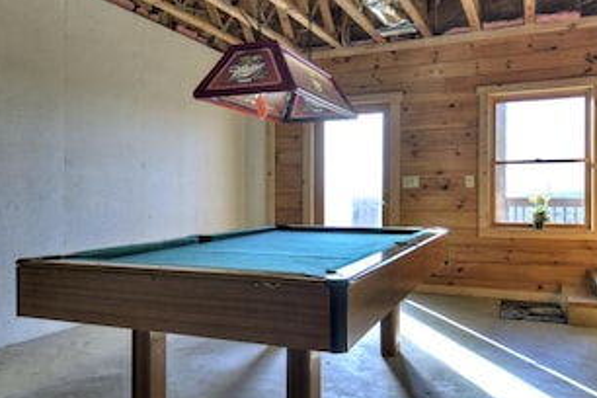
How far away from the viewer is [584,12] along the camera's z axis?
5.47m

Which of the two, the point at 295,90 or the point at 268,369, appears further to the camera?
the point at 268,369

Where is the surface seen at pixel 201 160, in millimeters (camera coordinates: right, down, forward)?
(-1160, -461, 6175)

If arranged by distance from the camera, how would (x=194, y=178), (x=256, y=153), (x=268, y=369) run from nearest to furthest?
(x=268, y=369)
(x=194, y=178)
(x=256, y=153)

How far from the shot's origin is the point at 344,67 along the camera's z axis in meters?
6.53

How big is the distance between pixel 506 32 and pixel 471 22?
580 mm

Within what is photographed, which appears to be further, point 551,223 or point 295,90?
point 551,223

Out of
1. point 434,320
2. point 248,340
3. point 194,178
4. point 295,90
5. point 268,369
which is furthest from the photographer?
point 194,178

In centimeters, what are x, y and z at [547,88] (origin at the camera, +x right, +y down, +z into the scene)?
(256, -115, 557)

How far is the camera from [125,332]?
13.9 ft

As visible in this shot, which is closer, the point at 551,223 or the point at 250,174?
the point at 551,223

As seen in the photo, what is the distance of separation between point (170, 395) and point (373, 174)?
4101 millimetres

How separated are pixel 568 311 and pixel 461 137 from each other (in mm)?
2126

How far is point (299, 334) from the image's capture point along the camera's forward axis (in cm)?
172

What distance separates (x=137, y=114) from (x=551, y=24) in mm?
4297

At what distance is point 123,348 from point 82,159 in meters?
1.69

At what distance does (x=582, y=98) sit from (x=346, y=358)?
3786mm

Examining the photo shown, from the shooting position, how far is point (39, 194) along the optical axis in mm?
4119

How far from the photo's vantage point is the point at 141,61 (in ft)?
16.9

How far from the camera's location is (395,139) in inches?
245

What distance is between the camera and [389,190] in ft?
20.5

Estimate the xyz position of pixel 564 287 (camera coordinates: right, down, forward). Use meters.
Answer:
(2.59, 0.86, 5.34)

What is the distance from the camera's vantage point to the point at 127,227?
502 centimetres
